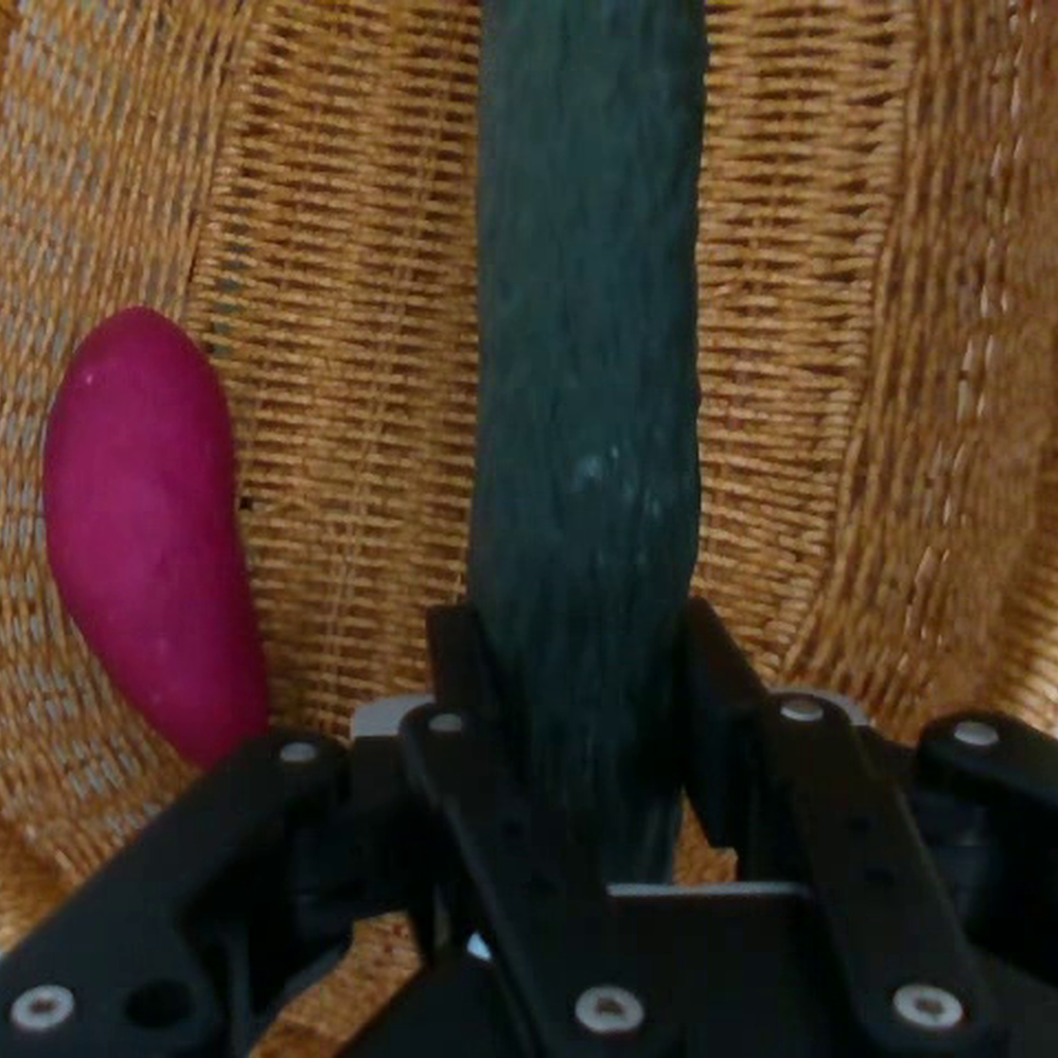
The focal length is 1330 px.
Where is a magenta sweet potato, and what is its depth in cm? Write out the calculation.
Position in the image: (157, 541)
Opposite edges: (114, 317), (178, 755)
Size in pixels = √((178 - 114)² + (755 - 317)²) = 443 px
Physical size ≈ 10.8 cm
Distance = focal length · physical size / size in pixels = 1330 · 10.8 / 443 = 32.4 cm
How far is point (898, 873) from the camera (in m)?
0.11
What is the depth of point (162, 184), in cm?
35.6
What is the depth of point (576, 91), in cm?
17.2
